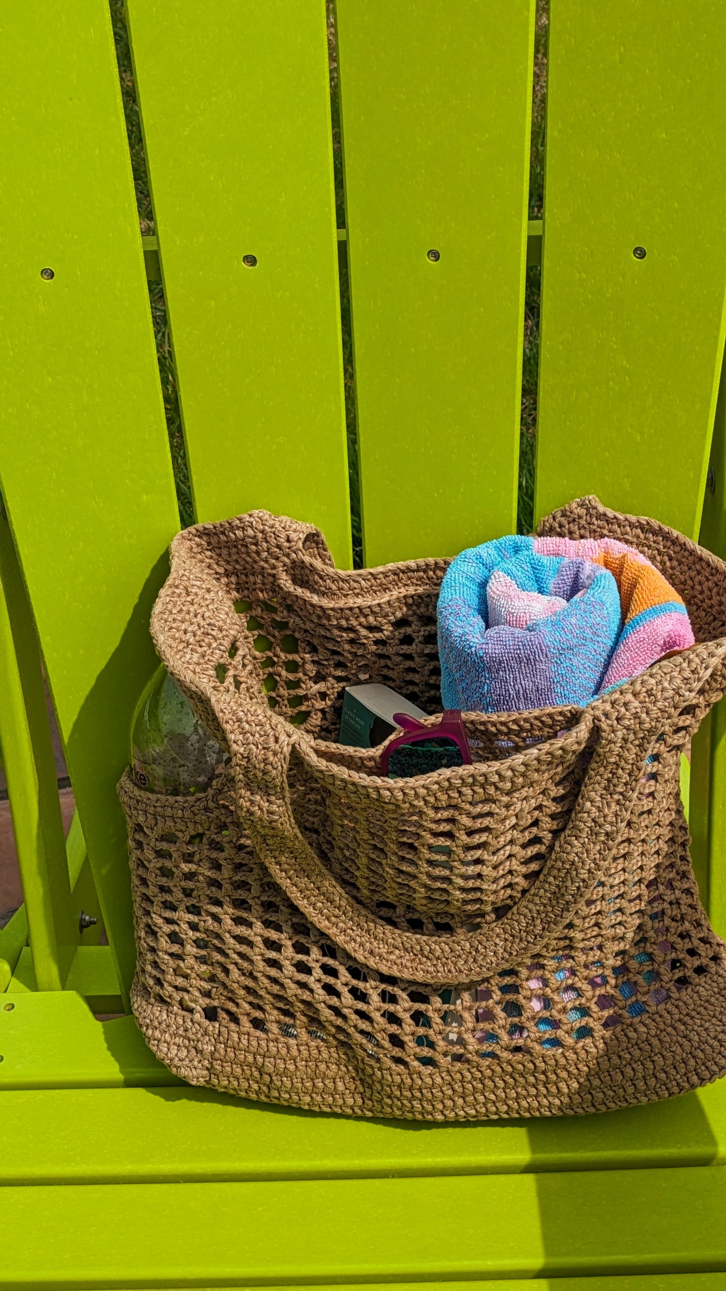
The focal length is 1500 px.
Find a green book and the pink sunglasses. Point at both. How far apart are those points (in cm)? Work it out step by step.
Green book: pixel (372, 714), depth ≈ 98.6 cm
Pink sunglasses: pixel (426, 747), depth ≈ 93.5 cm
Difference in the image plane ≈ 3.8 cm
Depth difference = 98.6 - 93.5 = 5.1 cm
Distance = √(difference in the image plane² + depth difference²) = √(3.8² + 5.1²) = 6.4 cm
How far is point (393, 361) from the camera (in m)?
0.981
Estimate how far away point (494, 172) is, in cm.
92.8
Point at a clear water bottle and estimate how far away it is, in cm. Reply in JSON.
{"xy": [172, 742], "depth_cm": 100.8}
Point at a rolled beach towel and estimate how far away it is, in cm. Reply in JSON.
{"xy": [552, 622], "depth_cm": 90.4}
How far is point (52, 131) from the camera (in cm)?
93.3
